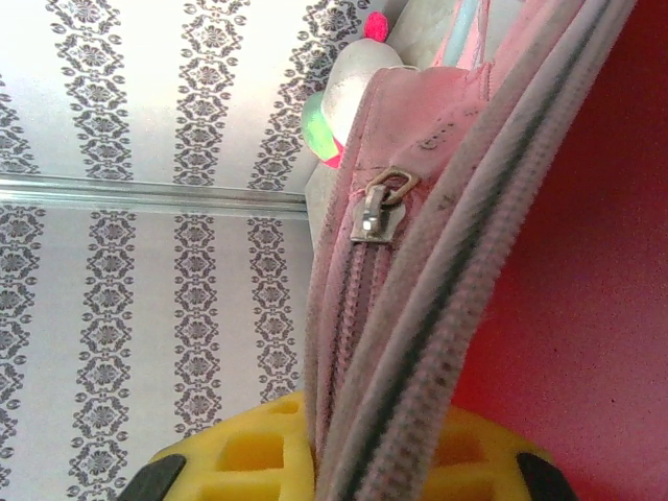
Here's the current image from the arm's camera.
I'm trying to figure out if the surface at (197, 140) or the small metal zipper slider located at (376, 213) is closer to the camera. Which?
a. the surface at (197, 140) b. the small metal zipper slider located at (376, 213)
b

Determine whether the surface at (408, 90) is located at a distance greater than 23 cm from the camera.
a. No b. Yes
a

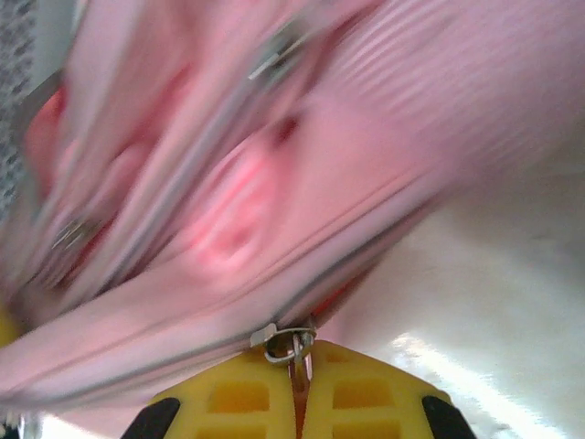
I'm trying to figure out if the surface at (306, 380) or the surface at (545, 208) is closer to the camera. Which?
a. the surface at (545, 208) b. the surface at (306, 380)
b

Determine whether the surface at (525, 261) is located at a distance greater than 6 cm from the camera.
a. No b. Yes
b

